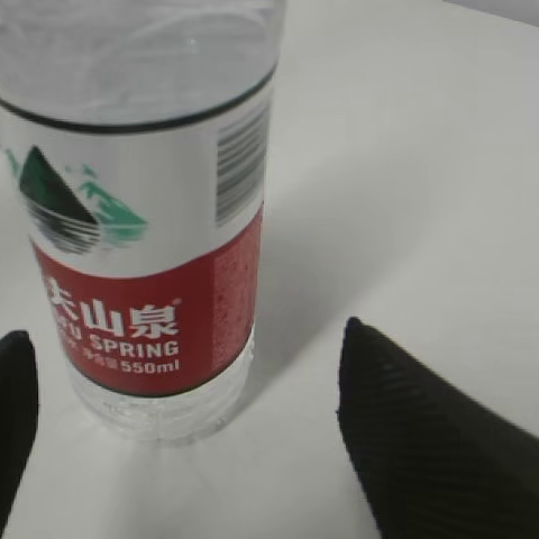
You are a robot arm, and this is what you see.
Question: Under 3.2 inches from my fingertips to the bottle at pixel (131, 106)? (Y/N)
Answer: Y

